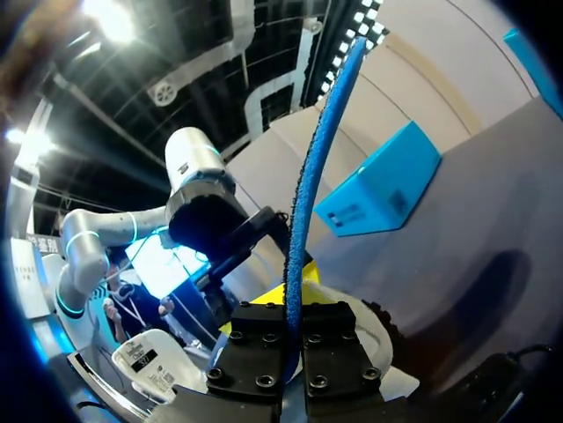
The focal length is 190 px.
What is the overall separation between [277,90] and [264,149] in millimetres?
3932

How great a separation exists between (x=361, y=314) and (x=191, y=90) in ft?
16.030

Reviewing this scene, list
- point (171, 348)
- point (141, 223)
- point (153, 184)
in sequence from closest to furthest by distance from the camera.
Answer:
point (171, 348)
point (141, 223)
point (153, 184)

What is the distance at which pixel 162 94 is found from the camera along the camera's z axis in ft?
9.150

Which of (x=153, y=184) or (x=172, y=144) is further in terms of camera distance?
(x=153, y=184)

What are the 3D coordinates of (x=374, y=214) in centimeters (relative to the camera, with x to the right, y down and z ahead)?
(17.5, -0.5, 37.8)

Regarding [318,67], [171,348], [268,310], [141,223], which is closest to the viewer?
[268,310]

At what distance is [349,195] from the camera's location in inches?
16.08

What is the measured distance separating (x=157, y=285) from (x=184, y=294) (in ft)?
1.108

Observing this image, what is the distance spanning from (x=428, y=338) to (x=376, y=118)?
2.430 m

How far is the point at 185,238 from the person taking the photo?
0.157m

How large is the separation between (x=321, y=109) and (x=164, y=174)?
5039 mm

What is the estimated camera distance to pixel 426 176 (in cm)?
36.3

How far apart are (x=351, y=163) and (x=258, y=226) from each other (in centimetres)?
205.2

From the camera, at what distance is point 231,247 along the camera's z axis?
0.623 feet

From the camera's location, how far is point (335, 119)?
6.6 centimetres

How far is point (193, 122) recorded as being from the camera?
13.104ft

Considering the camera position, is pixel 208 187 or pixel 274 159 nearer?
pixel 208 187

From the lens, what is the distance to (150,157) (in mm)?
3817

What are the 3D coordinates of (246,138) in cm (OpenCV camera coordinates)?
(-160.5, -263.7, 574.8)

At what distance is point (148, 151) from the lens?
361.2 centimetres

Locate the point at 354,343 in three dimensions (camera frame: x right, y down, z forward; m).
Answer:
(0.025, 0.052, 0.060)

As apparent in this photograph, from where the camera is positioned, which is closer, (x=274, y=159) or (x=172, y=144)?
(x=172, y=144)
